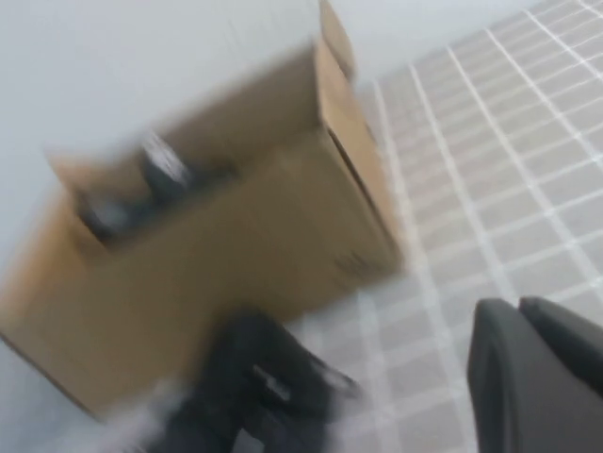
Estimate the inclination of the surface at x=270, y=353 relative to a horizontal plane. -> Around 41°
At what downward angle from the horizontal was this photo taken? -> Around 29°
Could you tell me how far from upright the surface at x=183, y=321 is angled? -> Around 1°
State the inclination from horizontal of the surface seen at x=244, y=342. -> Around 19°
